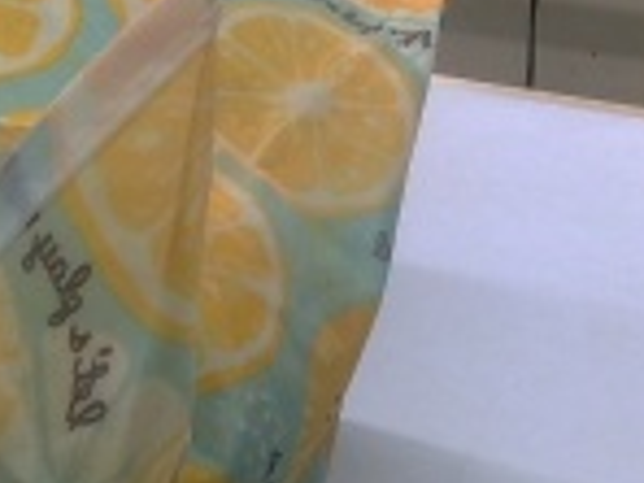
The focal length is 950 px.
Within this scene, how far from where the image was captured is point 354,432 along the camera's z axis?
1.015 ft

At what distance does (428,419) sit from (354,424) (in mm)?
24

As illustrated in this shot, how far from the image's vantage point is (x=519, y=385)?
0.327 m

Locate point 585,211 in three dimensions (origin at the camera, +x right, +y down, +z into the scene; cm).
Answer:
(11.9, -1.4, 43.6)

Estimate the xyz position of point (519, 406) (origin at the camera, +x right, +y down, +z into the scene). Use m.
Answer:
(0.065, 0.055, 0.317)

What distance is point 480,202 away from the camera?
44.7 centimetres

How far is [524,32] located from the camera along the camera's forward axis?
1.615 metres

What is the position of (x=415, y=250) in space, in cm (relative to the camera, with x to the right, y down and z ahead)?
(3.9, 0.4, 40.8)

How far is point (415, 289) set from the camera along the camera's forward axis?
0.380m

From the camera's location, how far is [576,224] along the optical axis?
0.425 meters

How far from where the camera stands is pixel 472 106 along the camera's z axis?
0.550 m

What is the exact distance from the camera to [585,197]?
0.447 m

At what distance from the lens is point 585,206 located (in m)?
0.438
